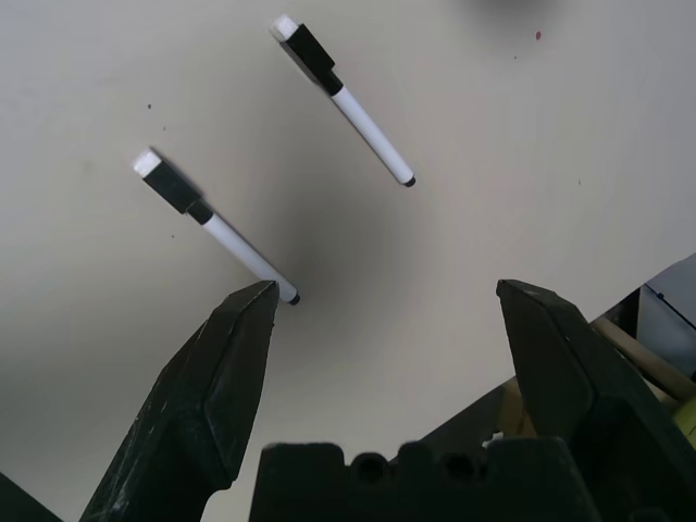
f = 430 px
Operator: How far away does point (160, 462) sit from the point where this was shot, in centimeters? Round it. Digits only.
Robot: 7
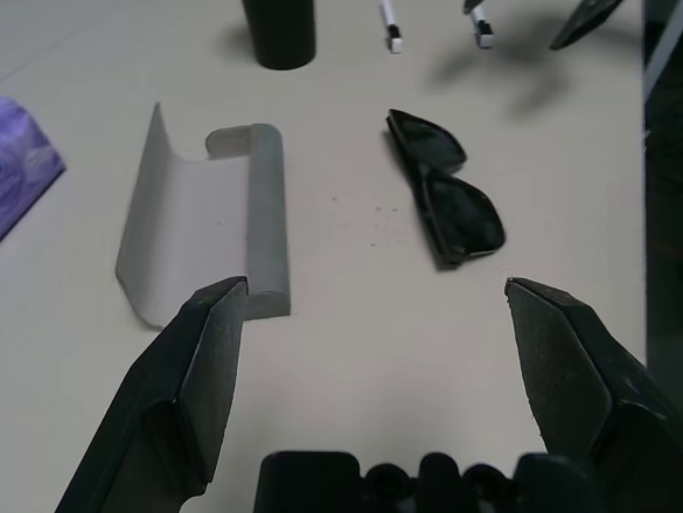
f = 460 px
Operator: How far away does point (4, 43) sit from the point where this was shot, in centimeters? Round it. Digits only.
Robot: 50
